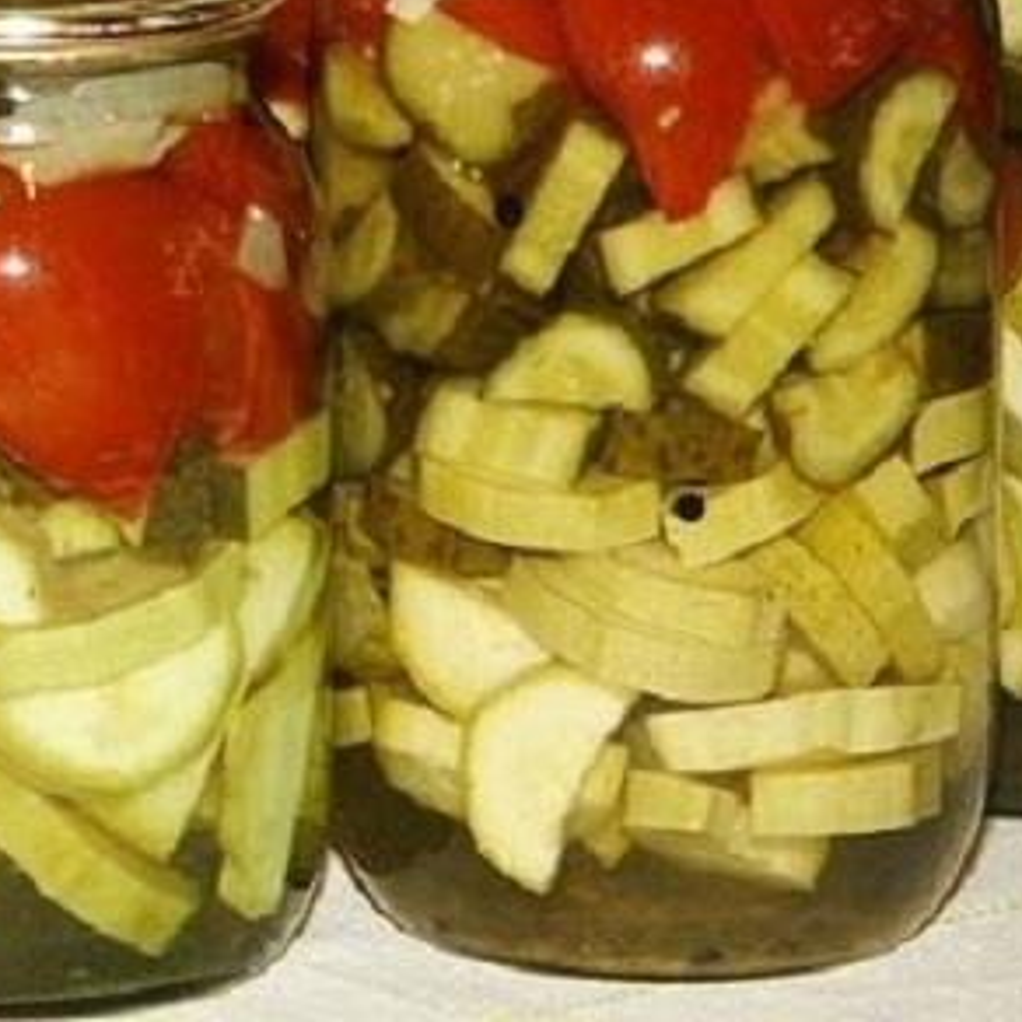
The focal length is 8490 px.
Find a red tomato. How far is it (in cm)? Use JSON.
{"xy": [68, 330], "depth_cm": 141.5}
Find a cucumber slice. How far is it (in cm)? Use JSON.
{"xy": [82, 624], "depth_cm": 143.1}
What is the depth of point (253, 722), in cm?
146.0
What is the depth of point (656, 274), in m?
1.445
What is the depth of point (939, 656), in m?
1.488
